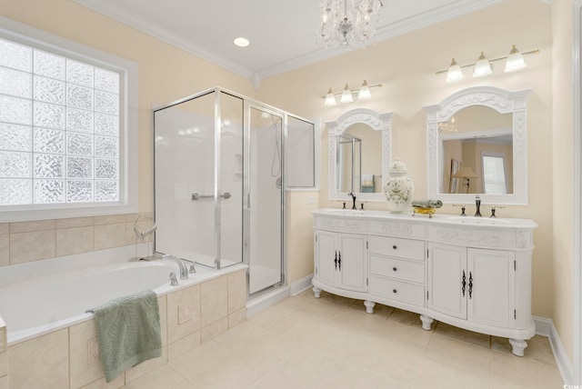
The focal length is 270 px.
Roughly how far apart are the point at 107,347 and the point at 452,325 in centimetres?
255

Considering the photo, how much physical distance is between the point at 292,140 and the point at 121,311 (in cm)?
235

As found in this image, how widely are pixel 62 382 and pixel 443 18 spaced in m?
3.95

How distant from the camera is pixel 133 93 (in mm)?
2686

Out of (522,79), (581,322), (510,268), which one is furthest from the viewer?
(522,79)

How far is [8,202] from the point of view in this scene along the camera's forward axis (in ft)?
6.72

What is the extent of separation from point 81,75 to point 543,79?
3.91 m

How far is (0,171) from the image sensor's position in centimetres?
203

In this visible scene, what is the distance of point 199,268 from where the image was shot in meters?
2.40

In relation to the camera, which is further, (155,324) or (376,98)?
(376,98)

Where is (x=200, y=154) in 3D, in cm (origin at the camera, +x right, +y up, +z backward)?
(-91, 41, -271)

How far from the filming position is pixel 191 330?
2.01 m

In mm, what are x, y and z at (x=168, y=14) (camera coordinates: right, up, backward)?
(-1200, 1771, -2658)

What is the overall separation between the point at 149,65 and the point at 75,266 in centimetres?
205

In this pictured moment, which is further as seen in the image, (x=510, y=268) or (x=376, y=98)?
(x=376, y=98)

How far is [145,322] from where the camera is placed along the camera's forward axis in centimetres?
169

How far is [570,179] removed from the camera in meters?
1.62

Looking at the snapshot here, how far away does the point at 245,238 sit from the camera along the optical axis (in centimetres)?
269

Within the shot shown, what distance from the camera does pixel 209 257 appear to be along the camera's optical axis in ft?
8.01

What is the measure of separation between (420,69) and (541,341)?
2559mm

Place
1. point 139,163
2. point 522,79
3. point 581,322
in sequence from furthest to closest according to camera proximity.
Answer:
point 139,163 → point 522,79 → point 581,322

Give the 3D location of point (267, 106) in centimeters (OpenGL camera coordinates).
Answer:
(-24, 91, -282)
